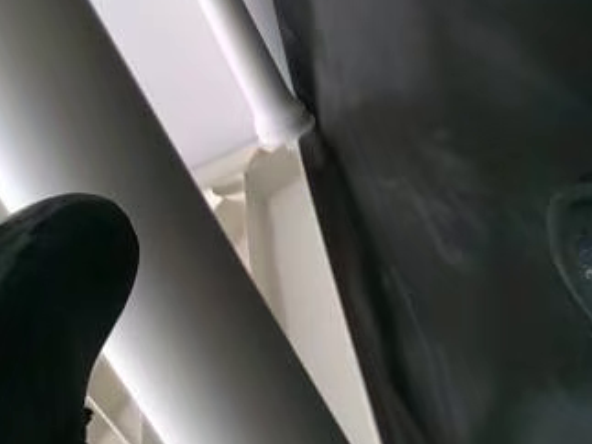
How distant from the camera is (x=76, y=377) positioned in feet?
0.26

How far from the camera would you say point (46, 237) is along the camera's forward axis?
81mm

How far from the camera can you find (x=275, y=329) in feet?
0.49

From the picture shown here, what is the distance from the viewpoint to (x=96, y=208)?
0.09 m

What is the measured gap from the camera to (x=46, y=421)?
2.90 inches

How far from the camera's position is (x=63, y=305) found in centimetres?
7.9
